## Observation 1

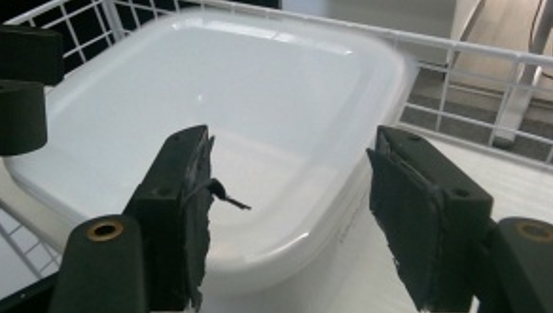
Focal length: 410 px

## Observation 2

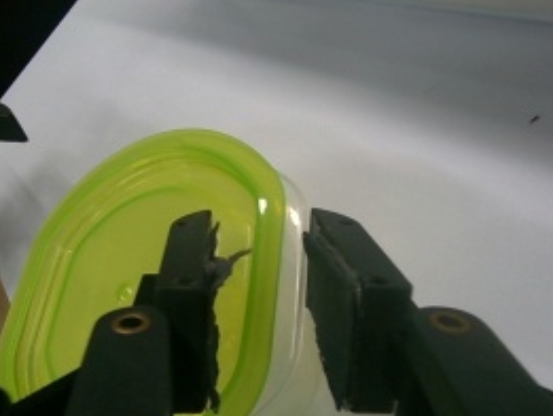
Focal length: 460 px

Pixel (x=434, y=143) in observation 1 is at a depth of 21 cm.
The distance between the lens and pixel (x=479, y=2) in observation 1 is 193 cm.
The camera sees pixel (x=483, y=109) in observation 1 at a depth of 153 cm.
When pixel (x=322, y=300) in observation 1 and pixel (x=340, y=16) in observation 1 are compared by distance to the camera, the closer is pixel (x=322, y=300) in observation 1.
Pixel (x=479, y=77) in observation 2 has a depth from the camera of 17 cm.
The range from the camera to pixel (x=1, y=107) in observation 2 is 22 cm.
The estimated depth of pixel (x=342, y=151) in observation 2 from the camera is 19 cm.
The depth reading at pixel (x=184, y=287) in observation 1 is 8 cm.
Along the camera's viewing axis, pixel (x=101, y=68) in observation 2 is 33 cm out.
